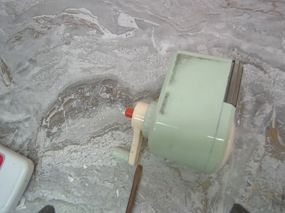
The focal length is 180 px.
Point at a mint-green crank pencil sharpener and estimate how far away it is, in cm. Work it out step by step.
Pixel: (192, 122)
Edges: (135, 105), (235, 117)
Apparent size = √((235 − 135)² + (117 − 105)²) = 101 px
Real size ≈ 8.2 cm
Depth = focal length × real size ÷ apparent size = 180 × 8.2 ÷ 101 = 14.6 cm
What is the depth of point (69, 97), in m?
0.23
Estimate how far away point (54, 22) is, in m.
0.27
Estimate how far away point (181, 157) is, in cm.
14.3
